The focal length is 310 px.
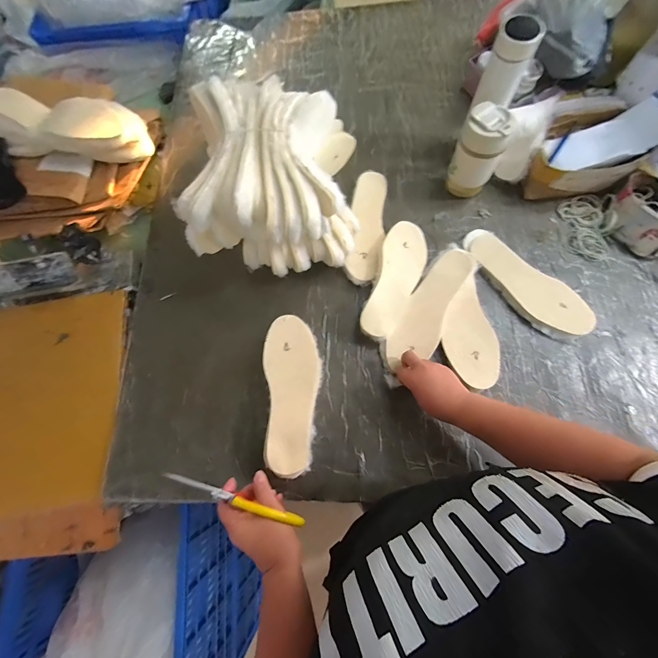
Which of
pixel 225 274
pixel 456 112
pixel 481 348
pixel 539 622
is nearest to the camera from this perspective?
pixel 539 622

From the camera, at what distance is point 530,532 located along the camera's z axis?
0.217m

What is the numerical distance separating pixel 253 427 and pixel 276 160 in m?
0.431

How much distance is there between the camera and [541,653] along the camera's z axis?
6.29 inches

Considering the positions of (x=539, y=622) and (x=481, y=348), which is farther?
(x=481, y=348)

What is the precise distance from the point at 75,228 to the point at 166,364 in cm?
31.3

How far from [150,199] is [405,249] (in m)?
0.611

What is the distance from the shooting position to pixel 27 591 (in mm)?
741

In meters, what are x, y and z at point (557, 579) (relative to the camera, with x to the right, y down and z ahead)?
(0.138, 0.151, 0.188)

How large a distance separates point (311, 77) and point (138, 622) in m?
1.266

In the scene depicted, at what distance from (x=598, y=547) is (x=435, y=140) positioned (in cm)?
76.7

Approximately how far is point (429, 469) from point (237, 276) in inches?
19.66

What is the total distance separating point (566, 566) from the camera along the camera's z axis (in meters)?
0.192

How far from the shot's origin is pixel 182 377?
1.902ft

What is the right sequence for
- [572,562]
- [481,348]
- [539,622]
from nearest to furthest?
1. [539,622]
2. [572,562]
3. [481,348]

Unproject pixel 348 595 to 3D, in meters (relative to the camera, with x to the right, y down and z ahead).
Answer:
(0.015, 0.203, 0.237)

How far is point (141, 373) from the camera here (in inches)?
23.14

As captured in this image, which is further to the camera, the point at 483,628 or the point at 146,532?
the point at 146,532

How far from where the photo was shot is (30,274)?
61.1 cm

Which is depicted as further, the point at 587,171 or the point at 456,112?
the point at 456,112

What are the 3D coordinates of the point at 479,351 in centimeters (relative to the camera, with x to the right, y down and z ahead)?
(26.3, 4.0, 54.4)

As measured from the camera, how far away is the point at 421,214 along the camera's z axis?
0.652 m

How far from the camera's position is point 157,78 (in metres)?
0.840
